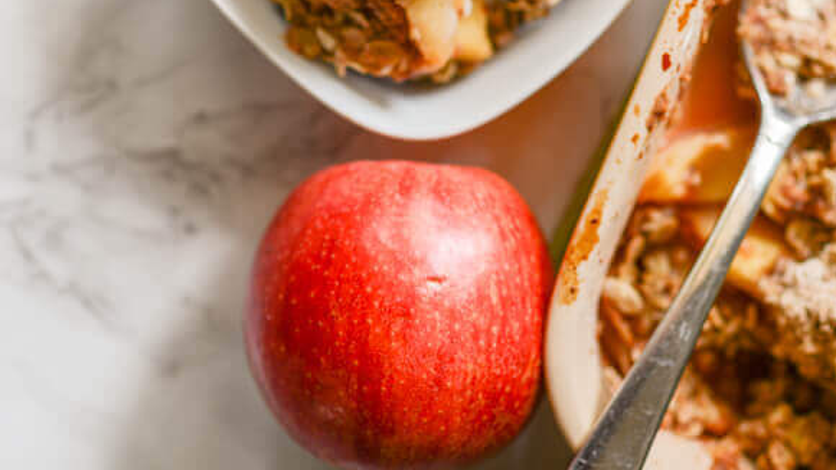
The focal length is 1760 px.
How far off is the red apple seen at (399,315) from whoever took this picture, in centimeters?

41.0 cm.

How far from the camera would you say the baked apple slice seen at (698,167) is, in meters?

0.442 m.

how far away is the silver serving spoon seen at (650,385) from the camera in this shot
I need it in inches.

16.3 in.

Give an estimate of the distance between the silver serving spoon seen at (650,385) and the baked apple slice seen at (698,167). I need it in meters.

0.060 m.

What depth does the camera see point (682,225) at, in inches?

17.5 in.

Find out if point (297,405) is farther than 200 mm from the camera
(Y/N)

Y.

